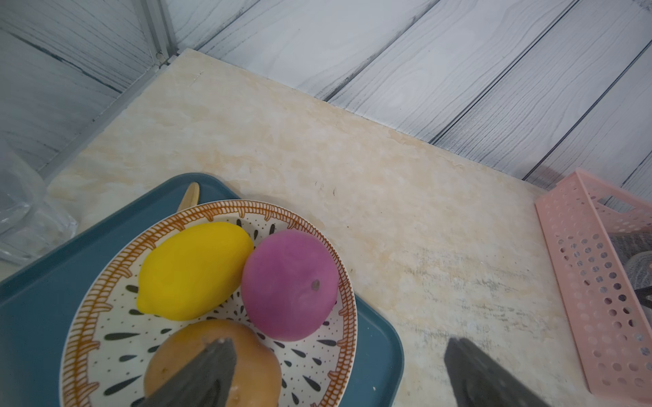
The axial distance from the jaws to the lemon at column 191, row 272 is 7.1 cm.
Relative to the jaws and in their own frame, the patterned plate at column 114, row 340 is 15.9 cm to the left, 6.7 cm down and 4.7 cm forward.
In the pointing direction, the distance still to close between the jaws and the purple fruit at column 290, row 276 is 6.7 cm.
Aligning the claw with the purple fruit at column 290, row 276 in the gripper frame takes 2.9 cm to the left and 2.8 cm down.
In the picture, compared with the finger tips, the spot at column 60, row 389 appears lower.
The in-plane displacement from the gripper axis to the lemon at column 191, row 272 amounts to 10.5 cm to the left and 2.8 cm down.
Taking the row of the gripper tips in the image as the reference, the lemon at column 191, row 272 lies above it.
